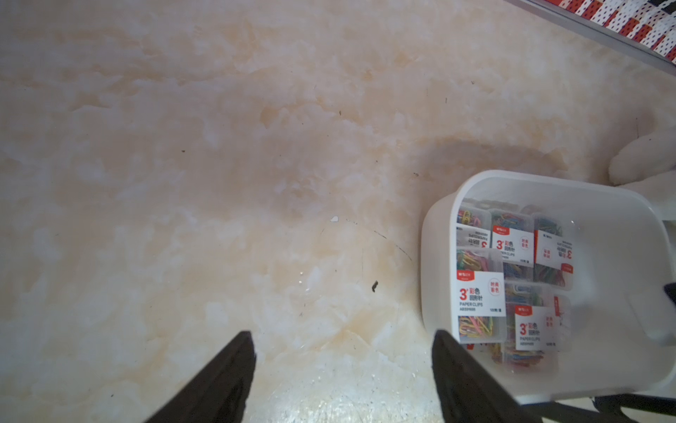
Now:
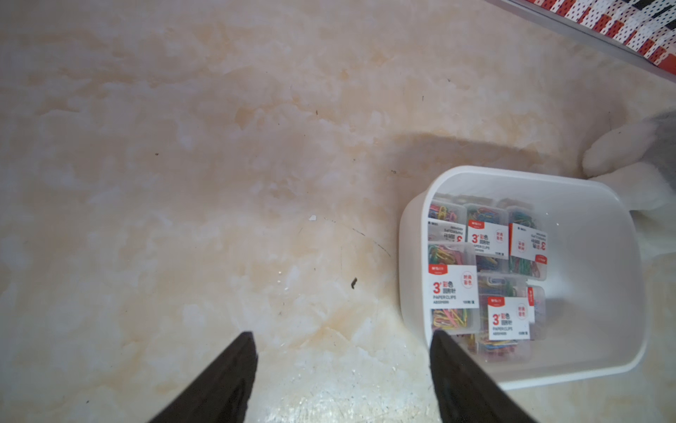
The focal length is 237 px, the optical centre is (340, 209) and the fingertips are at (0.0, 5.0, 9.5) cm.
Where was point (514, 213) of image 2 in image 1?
[539, 219]
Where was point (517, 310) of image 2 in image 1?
[545, 320]
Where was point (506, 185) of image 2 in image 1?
[532, 190]
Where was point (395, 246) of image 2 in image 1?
[417, 250]
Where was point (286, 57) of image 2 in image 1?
[311, 57]
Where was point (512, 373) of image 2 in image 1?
[539, 385]
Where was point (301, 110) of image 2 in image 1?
[325, 110]
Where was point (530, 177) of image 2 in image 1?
[559, 183]
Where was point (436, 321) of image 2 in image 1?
[461, 328]
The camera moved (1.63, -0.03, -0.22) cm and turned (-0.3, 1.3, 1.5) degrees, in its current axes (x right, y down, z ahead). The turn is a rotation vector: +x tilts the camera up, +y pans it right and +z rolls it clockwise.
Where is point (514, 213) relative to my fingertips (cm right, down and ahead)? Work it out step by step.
Same point in image 1: (539, 219)
Lens distortion: small
Corrected for the turn = (539, 219) rotated by (0.3, -1.3, -1.5) degrees = (530, 213)
Shift in x = 530 - 514 = 16 px
Pixels from centre = 530 - 340 = 190 px
Depth = (focal length × move right - pixels from centre × move ahead) / shift = (237 × 1.63 - 190 × (-0.22)) / 16 = (386.31 - (-41.8)) / 16 = 428.11 / 16 = 26.8 cm
Right of the camera = (x - centre x) × depth / focal length = (514 - 340) × 26.8 / 237 = 19.7 cm
Down from the camera = (y - centre y) × depth / focal length = (213 - 209) × 26.8 / 237 = 0.5 cm
Offset = (right, down, depth) - fingertips = (19.7, 0.5, 26.8) - (0.0, 5.0, 9.5) = (19.7, -4.5, 17.3) cm
If I closed now, would that point be between the fingertips? no
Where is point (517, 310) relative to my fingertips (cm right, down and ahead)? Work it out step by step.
Same point in image 1: (545, 320)
Lens distortion: small
Corrected for the turn = (545, 320) rotated by (0.3, -1.3, -1.5) degrees = (538, 311)
Shift in x = 538 - 517 = 21 px
Pixels from centre = 538 - 340 = 198 px
Depth = (focal length × move right - pixels from centre × move ahead) / shift = (237 × 1.63 - 198 × (-0.22)) / 21 = (386.31 - (-43.56)) / 21 = 429.87 / 21 = 20.5 cm
Right of the camera ≈ 15.3 cm
Down from the camera ≈ 8.2 cm
Offset = (right, down, depth) - fingertips = (15.3, 8.2, 20.5) - (0.0, 5.0, 9.5) = (15.3, 3.2, 11.0) cm
If I closed now, would that point be between the fingertips? no
